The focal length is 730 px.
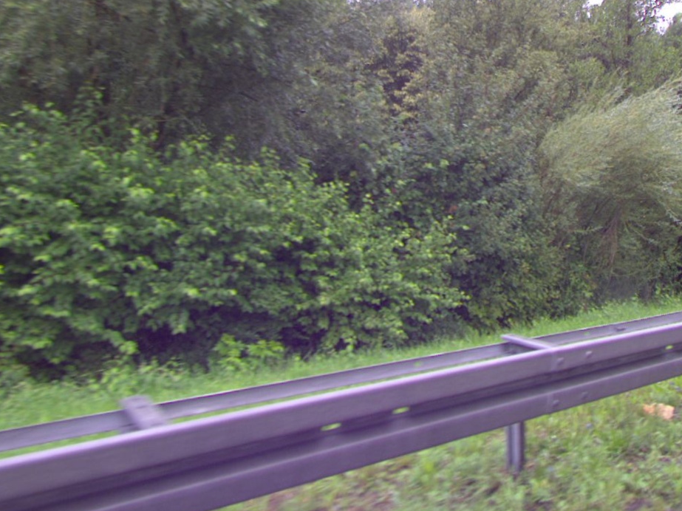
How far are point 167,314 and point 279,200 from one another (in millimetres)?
1624

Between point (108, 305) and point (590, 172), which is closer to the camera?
point (108, 305)

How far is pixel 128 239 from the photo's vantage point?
299 inches

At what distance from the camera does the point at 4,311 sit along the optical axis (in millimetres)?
7266

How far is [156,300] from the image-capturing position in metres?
7.42

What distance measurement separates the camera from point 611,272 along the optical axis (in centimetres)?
1262

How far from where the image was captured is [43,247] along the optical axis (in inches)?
289

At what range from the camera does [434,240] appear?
9.36 metres

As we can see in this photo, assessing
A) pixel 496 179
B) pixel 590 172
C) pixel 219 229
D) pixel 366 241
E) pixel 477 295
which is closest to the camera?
pixel 219 229

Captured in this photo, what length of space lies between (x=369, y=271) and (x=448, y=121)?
13.7 feet

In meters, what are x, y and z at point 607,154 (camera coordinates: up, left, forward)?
(1.42, -3.91, 10.43)

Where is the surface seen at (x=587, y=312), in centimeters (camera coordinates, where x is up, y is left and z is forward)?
(-82, -364, 1066)

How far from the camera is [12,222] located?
7461 millimetres

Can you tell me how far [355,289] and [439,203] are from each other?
7.37ft

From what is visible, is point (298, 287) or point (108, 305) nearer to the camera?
point (108, 305)

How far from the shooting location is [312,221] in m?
9.09

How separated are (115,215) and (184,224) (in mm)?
673

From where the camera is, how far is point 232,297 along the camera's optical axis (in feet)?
27.0

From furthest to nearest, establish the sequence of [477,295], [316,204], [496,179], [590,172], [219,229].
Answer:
[496,179] > [477,295] > [590,172] > [316,204] > [219,229]

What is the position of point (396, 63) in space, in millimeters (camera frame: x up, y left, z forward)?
(7787, -2339, 30350)

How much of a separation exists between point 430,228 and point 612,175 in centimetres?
411

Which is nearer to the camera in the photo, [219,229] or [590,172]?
[219,229]

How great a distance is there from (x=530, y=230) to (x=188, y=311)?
212 inches
